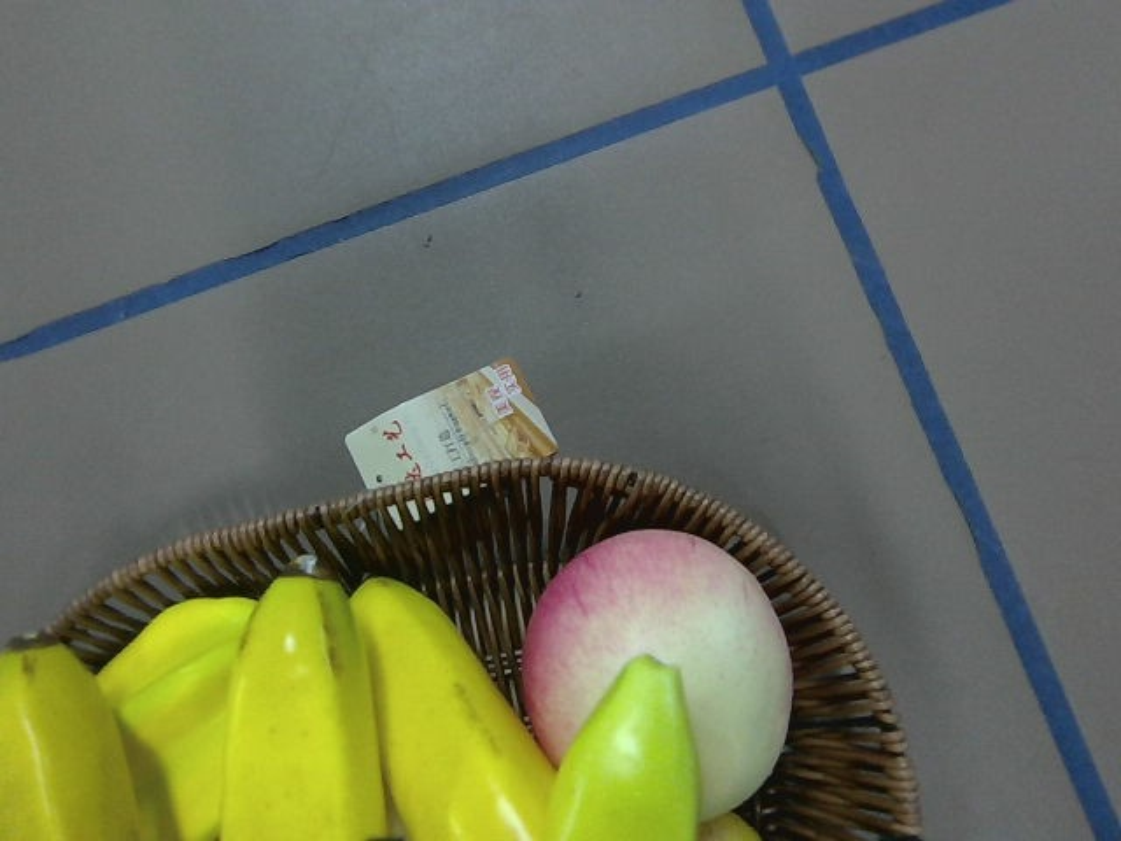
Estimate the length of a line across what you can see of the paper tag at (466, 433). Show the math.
Real size ≈ 7.2 cm
Opposite edges: (363, 479), (534, 403)
Apparent size = √((534 − 363)² + (479 − 403)²) = 187 px
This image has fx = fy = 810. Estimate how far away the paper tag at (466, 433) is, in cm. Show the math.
Depth = focal length × real size ÷ apparent size = 810 × 7.2 ÷ 187 = 31.2 cm
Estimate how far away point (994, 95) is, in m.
0.324
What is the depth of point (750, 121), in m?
0.328
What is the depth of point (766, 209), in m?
0.323
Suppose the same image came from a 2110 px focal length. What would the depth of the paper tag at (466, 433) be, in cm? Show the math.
Depth = focal length × real size ÷ apparent size = 2110 × 7.2 ÷ 187 = 81.2 cm
